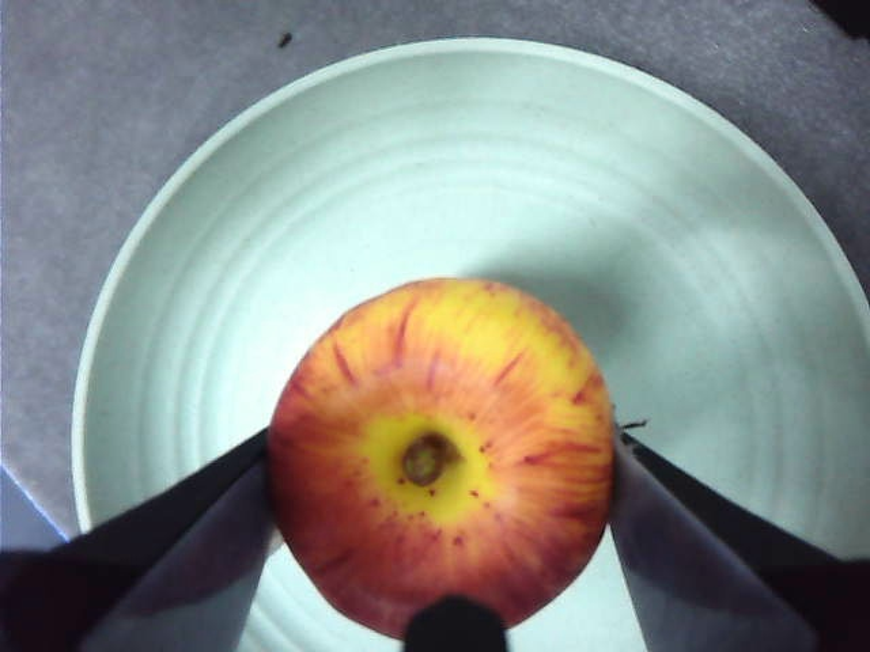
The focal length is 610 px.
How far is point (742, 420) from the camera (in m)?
0.159
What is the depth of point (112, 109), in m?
0.186
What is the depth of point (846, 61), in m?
0.165
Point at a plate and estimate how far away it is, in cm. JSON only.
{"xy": [551, 170], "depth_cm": 16.4}
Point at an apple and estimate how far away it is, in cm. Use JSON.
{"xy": [442, 428], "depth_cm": 10.5}
